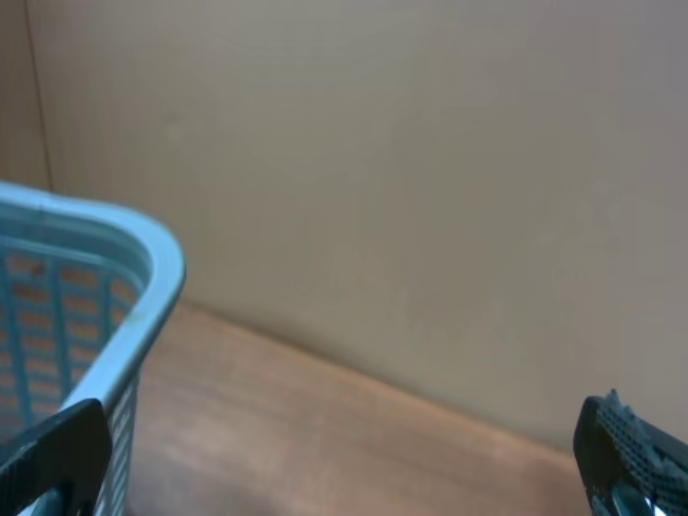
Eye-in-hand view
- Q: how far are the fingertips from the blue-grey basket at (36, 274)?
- ~30.2 centimeters
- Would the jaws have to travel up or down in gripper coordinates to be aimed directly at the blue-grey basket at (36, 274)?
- down
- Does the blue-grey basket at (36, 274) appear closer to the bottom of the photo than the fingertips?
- no
